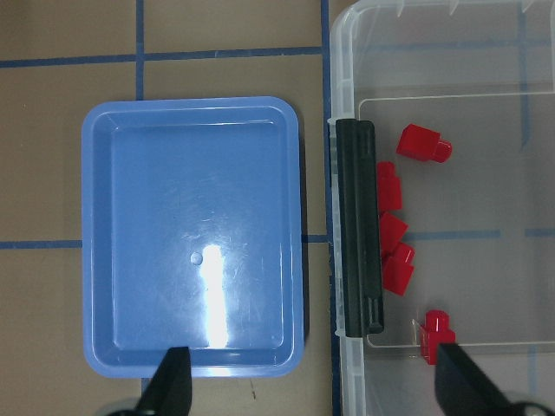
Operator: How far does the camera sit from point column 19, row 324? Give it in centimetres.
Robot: Roughly 53 cm.
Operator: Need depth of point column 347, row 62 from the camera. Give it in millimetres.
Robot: Roughly 349 mm.
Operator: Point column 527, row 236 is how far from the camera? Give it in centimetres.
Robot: Roughly 50 cm.
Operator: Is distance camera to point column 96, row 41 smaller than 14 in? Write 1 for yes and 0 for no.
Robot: 0
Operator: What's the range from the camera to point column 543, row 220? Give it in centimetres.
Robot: Roughly 50 cm.
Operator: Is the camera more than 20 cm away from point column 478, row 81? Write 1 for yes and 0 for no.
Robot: 1
